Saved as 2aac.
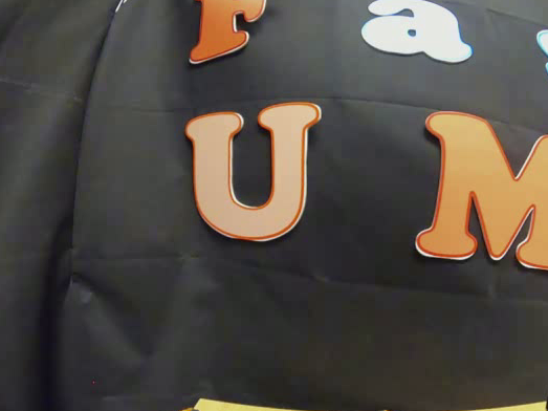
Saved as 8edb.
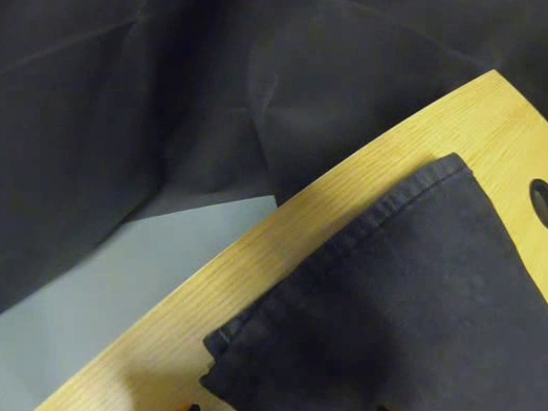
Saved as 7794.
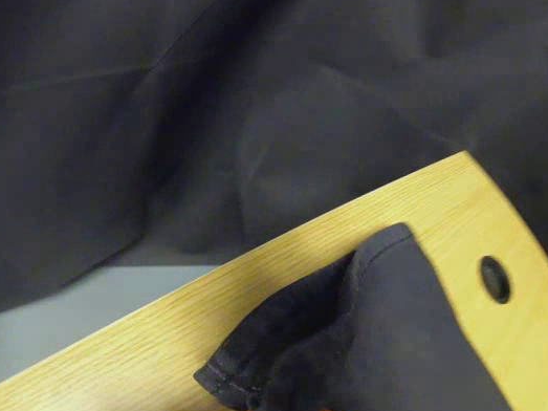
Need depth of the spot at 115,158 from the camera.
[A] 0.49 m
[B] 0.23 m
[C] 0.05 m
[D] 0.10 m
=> [A] 0.49 m
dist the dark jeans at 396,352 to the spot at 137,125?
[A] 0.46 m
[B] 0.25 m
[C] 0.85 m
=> [A] 0.46 m
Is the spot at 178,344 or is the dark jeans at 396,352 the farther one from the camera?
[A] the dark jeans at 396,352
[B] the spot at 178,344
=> [A] the dark jeans at 396,352
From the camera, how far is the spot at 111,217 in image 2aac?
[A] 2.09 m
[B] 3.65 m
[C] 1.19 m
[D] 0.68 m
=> [D] 0.68 m
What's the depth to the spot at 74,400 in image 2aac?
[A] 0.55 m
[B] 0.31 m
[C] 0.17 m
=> [A] 0.55 m
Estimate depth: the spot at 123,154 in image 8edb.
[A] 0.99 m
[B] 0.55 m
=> [B] 0.55 m
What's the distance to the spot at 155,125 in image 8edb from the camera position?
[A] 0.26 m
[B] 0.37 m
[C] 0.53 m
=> [C] 0.53 m
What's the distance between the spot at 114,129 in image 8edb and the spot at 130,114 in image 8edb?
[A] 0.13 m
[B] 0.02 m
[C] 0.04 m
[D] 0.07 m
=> [C] 0.04 m
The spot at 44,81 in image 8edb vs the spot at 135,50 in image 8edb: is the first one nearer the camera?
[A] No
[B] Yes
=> [B] Yes
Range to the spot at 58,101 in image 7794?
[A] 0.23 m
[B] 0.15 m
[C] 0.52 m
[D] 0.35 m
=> [D] 0.35 m
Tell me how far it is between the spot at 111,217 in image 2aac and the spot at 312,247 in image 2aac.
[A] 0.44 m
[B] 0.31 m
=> [A] 0.44 m
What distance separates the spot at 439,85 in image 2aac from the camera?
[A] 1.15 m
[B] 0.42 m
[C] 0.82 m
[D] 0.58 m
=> [D] 0.58 m
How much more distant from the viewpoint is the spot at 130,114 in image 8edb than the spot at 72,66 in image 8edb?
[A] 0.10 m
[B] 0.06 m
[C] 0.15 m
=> [C] 0.15 m
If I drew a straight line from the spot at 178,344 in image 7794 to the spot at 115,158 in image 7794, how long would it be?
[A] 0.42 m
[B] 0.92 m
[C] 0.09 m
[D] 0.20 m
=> [A] 0.42 m
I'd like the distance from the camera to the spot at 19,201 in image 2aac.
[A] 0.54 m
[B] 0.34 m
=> [A] 0.54 m
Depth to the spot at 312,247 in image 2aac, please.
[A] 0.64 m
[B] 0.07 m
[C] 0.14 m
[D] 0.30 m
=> [A] 0.64 m
